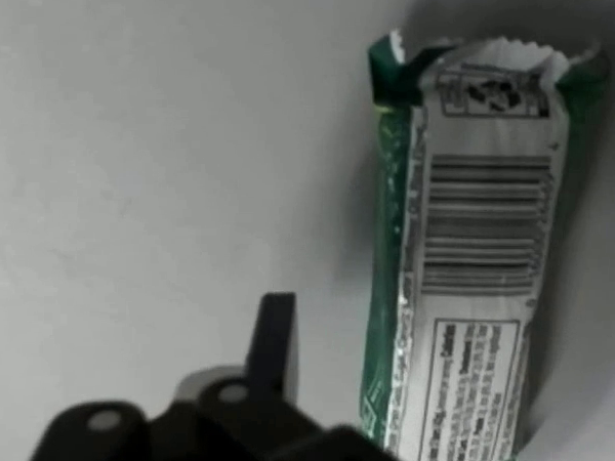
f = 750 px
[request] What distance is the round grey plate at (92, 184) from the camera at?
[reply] 7.1 inches.
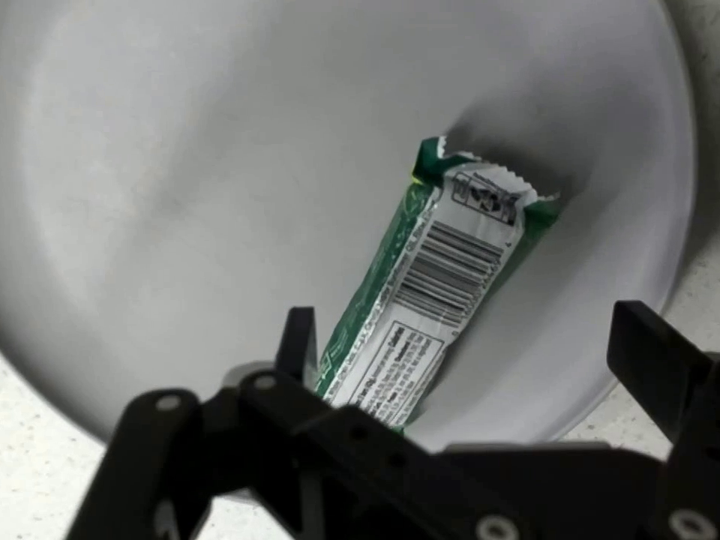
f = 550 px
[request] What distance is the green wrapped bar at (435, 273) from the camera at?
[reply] 7.0 inches.
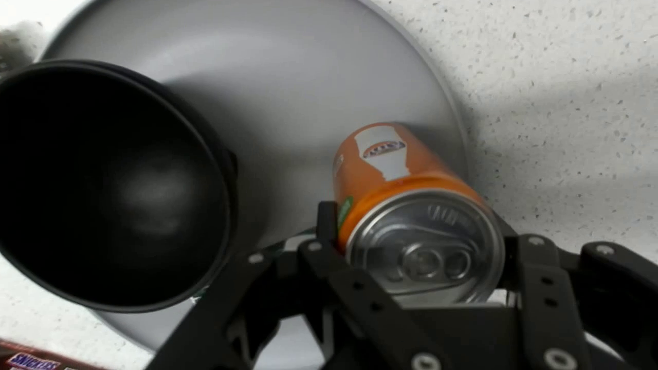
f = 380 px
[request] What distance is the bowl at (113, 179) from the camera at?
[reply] 8.6 inches.
